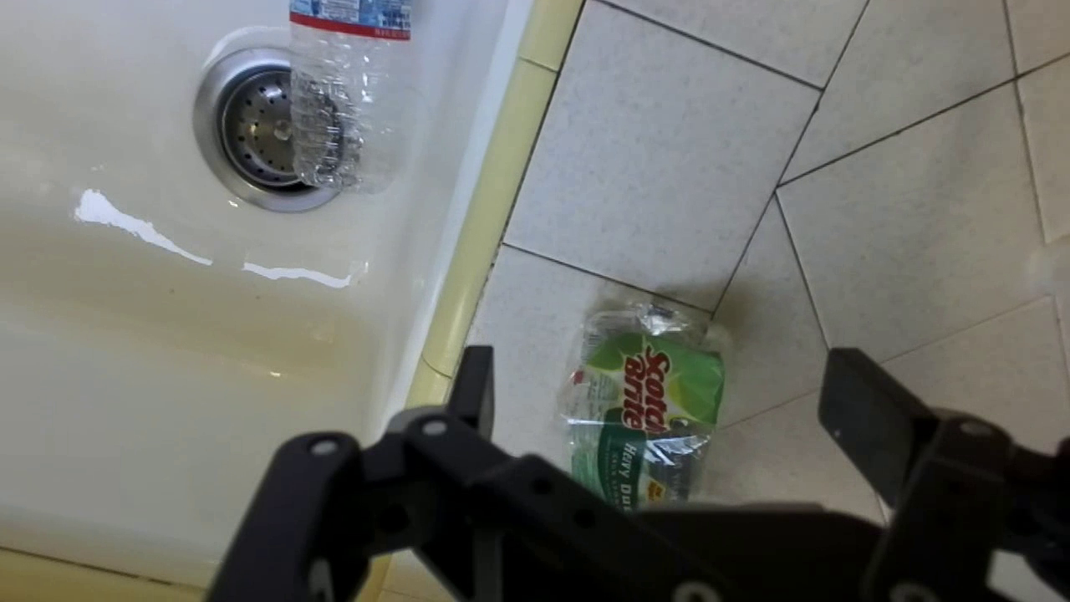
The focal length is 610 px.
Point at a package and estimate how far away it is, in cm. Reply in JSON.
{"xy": [639, 402], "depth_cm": 27.6}
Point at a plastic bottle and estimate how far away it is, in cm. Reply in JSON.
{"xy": [350, 101], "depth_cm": 41.3}
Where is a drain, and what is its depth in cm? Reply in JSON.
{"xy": [259, 124], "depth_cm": 44.1}
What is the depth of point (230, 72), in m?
0.43
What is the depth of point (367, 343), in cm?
47.9
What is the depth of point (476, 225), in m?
0.28
